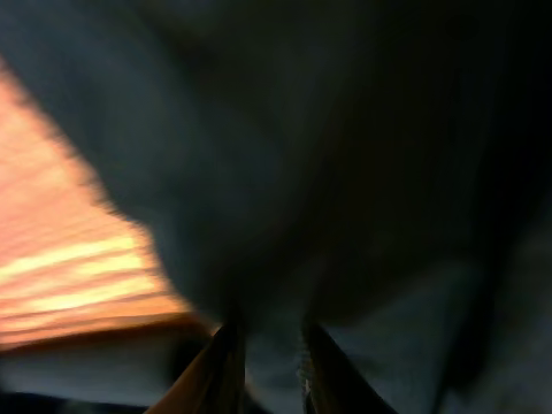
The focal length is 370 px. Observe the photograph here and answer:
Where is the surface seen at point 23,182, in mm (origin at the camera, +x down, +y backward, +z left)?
(-8, -115, 79)

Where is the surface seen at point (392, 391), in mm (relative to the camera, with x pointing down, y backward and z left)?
(63, -127, -40)

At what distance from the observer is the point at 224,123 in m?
0.097

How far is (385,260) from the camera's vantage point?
0.348ft

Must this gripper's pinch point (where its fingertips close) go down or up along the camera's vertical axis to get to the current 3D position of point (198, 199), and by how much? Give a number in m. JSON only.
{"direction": "up", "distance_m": 0.037}

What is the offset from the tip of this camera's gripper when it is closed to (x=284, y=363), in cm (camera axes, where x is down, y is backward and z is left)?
(2.0, -3.4, -0.5)

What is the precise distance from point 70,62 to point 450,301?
0.405 feet

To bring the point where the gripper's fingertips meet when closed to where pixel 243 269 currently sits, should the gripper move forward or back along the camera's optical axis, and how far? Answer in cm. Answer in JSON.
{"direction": "forward", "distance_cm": 2.0}

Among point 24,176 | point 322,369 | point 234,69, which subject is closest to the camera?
point 322,369

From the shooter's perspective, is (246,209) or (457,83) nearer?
(457,83)

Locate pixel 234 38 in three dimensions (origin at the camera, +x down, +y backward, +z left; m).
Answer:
(-0.040, -0.087, 0.010)

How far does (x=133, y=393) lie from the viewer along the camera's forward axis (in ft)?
0.492

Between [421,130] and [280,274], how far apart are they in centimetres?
5.7

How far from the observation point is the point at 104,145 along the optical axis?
0.343ft

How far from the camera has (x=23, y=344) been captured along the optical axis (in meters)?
0.150

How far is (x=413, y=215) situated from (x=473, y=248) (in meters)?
0.019

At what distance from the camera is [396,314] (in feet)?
0.372

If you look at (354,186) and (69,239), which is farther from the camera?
(69,239)

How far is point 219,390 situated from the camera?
0.068 m

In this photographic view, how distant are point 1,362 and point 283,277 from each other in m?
0.137

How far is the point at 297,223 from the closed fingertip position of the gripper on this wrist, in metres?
0.033

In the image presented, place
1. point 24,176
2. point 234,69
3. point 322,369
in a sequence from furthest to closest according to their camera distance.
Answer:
point 24,176 > point 234,69 > point 322,369

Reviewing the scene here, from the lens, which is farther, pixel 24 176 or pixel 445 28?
pixel 24 176

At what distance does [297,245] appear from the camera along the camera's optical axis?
0.109 metres

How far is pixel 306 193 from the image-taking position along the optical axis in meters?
0.102

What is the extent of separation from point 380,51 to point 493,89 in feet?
0.087

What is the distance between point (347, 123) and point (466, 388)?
9.6 cm
